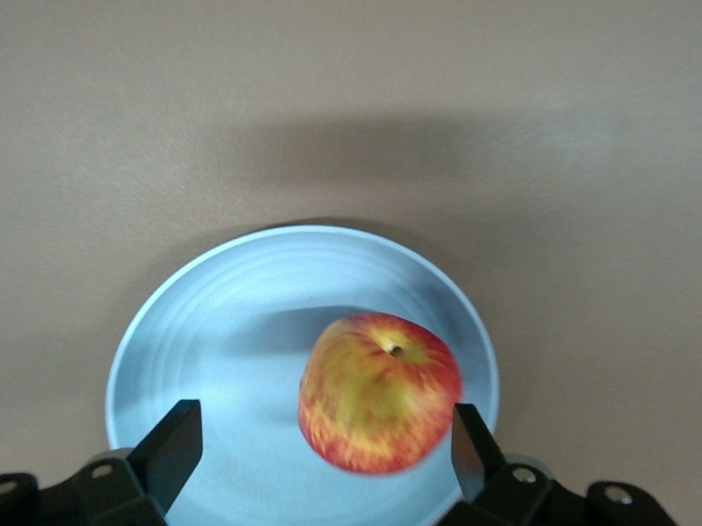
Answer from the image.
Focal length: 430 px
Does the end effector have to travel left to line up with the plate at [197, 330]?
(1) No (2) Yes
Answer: 2
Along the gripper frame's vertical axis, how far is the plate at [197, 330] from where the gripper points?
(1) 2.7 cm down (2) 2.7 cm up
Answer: 2
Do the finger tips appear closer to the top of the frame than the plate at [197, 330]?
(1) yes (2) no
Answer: 2
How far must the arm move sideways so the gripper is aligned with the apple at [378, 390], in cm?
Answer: 2.0 cm to the right
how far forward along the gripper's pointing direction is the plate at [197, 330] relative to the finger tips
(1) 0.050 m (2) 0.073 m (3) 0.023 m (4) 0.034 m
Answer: 1
